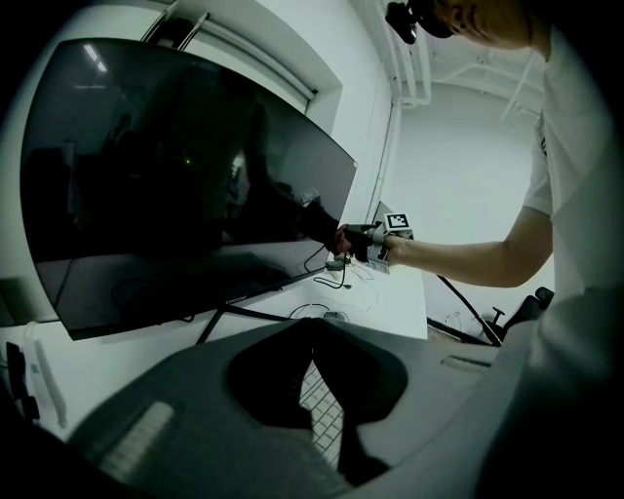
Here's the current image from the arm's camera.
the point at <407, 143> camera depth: 1461 mm.
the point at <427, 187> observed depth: 1434 mm.
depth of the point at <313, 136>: 243 mm.
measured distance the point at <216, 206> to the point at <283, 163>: 127 mm.
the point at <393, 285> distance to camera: 816 mm.
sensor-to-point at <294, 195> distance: 275 mm.
